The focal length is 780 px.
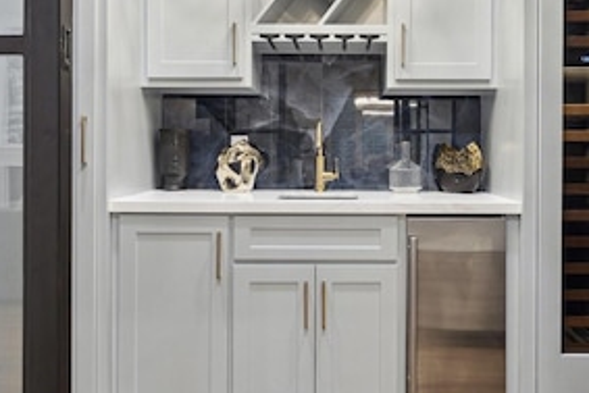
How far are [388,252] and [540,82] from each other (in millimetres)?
806

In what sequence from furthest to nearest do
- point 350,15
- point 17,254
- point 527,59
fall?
point 350,15 > point 527,59 > point 17,254

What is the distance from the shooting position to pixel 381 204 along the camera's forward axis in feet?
9.13

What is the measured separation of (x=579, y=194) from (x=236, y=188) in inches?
54.2

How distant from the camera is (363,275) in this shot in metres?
2.80

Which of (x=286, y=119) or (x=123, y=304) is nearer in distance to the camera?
(x=123, y=304)

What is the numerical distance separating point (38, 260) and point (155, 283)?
187 cm

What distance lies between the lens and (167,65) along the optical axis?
3032mm

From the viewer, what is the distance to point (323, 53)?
10.8 ft

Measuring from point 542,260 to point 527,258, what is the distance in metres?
0.05

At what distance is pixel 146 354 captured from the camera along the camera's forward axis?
113 inches

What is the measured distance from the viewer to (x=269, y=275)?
111 inches

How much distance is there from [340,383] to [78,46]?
4.91ft

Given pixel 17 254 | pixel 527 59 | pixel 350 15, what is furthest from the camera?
pixel 350 15

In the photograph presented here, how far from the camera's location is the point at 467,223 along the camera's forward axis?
9.05ft

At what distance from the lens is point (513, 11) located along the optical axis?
2791mm

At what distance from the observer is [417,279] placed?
278 centimetres

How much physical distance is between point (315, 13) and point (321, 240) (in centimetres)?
106

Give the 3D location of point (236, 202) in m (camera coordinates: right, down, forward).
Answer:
(-0.20, 0.02, 2.80)

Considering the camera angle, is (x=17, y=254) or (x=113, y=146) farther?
(x=113, y=146)

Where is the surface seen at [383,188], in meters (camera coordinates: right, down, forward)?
(0.39, -0.04, 3.39)

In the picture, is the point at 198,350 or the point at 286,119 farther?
the point at 286,119

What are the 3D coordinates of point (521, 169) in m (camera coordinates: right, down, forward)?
(0.81, -0.10, 2.72)
